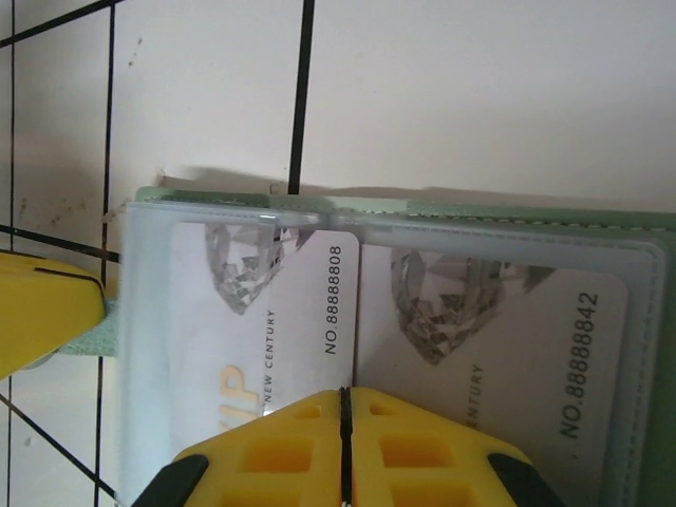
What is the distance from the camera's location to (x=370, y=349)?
3.56 inches

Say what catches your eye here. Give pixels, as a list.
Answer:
- clear sleeves [149,318]

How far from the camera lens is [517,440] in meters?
0.073

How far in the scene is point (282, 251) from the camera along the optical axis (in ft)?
0.325

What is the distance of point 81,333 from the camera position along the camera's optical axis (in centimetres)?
14.3

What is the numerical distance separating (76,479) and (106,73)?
7.18 inches

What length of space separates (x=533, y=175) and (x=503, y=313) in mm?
28

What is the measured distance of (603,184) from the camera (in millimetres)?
73

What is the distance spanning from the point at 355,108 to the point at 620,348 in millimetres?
74

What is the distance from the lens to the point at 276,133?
0.381ft

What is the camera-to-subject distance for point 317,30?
107mm

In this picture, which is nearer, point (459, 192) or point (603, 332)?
point (603, 332)

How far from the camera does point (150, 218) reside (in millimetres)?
123

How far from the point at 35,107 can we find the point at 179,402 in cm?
17.9

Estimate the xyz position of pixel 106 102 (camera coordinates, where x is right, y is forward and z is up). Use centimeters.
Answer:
(-9.3, 16.7, 6.3)

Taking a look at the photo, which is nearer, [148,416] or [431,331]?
[431,331]

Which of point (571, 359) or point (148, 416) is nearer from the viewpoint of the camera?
point (571, 359)

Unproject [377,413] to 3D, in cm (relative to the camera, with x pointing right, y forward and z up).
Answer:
(0.8, 8.0, -3.0)
